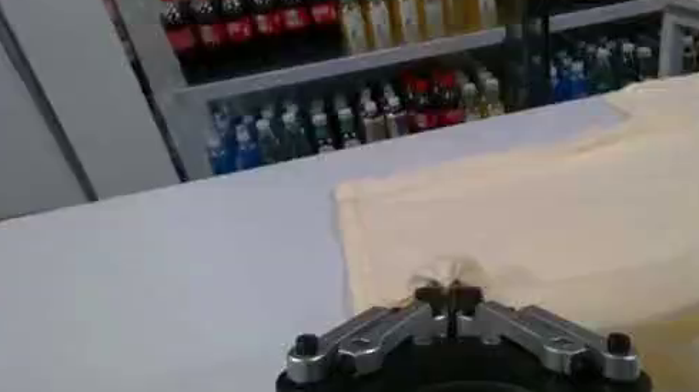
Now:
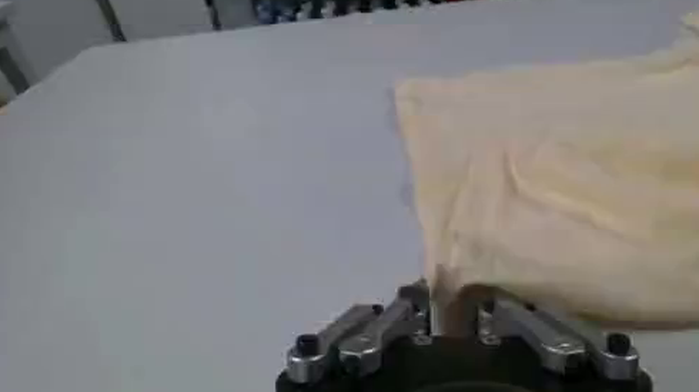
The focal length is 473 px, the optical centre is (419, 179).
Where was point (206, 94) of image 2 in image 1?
[122, 306]
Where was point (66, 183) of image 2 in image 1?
out of view
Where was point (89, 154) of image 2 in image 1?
out of view
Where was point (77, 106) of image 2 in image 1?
out of view
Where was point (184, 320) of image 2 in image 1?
out of view
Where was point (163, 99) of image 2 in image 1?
[63, 317]
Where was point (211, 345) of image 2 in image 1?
out of view
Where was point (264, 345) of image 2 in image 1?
out of view
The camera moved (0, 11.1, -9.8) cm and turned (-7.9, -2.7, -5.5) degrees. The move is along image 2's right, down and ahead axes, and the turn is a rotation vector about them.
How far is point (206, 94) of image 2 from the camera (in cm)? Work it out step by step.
Match in image 1: (122, 306)
Lens distortion: small
With the camera's turn undone = (122, 306) rotated by (7.9, 2.7, 5.5) degrees = (151, 209)
Disparity in y = 209 - 94 = 115 px
Pixels from centre = 209 - 179 = 30 px
Depth = (focal length * move down - pixels from centre * move ahead) / disparity = (473 * 11.1 - 30 * (-9.8)) / 115 = (5250.3 - (-294)) / 115 = 5544.3 / 115 = 48.2 cm
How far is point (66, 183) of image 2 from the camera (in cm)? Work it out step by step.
Match in image 1: out of view, so can't triangulate
Depth by eye: about 36.1 cm
